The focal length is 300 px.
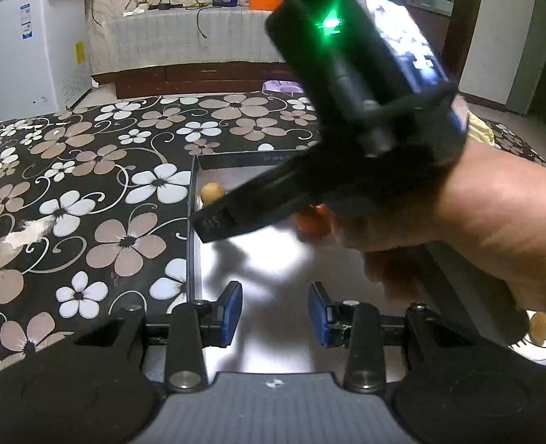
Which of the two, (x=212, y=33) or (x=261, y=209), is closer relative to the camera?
(x=261, y=209)

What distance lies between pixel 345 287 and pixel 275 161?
128 millimetres

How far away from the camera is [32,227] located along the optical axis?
0.228 meters

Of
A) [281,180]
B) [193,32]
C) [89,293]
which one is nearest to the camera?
[281,180]

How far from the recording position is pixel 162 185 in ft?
0.943

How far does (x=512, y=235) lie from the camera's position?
8.2 centimetres

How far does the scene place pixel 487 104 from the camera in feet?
7.583

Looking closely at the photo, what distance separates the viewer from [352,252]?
24.0cm

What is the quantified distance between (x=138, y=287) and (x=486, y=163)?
22.0 centimetres

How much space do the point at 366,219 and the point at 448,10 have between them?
3.229m

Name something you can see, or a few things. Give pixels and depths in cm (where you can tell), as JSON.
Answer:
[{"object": "tray", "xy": [193, 223]}, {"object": "floral cloth", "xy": [73, 207], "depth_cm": 25.4}, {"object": "small tan fruit", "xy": [211, 192]}]

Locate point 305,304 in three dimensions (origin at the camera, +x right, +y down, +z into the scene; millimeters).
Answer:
(22, 57, 203)

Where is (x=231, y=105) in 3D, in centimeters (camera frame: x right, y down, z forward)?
(-6.5, -18.0, 44.3)

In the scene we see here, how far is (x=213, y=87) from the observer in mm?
1601

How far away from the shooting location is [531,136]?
2.043m

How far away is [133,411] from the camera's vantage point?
0.046 metres

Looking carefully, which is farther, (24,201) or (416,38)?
(24,201)

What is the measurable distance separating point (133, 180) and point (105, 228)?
2.78 inches
